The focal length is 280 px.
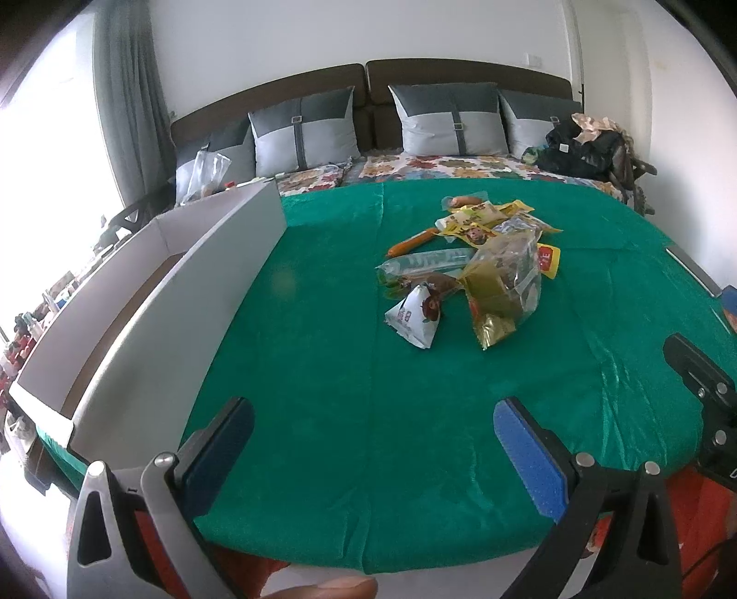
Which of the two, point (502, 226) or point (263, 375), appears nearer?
point (263, 375)

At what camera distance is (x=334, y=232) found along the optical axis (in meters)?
0.452

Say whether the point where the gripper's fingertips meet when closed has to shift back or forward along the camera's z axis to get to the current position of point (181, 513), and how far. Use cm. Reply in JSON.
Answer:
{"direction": "back", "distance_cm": 8.9}

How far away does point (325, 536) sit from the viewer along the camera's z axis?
138mm

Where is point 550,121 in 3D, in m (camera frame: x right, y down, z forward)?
(0.955, -1.045, 1.026)

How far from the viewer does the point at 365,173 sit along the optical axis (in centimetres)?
102.7

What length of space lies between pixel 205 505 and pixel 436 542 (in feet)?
0.454

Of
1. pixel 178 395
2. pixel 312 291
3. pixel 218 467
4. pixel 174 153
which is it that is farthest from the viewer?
pixel 174 153

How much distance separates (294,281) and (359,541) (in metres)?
0.300

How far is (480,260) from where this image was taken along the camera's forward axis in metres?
0.227

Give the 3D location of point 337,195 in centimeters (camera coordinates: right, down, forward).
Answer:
(-8.0, -28.0, 61.3)

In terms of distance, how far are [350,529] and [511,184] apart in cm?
73.4

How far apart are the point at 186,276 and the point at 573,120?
71.32 inches

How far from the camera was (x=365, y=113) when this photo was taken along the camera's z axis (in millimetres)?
1223

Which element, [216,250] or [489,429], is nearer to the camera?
[489,429]

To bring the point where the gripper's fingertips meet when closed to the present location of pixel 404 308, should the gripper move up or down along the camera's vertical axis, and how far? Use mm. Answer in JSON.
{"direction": "up", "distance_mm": 42}

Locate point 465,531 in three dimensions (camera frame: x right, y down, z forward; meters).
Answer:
(0.058, 0.132, 0.131)

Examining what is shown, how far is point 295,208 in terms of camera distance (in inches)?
22.88

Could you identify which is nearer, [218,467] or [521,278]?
[218,467]

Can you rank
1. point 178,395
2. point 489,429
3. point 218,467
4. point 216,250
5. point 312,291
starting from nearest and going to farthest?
point 218,467 → point 489,429 → point 178,395 → point 216,250 → point 312,291

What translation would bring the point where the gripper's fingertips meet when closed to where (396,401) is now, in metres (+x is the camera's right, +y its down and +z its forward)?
(0.019, 0.030, 0.081)

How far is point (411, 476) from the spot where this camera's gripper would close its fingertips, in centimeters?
8.3

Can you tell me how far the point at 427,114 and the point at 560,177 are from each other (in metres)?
0.693

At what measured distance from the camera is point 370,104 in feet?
3.937

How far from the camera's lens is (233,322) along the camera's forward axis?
1.008 feet

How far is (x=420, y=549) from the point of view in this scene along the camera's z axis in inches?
4.98

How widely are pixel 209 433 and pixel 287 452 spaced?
128mm
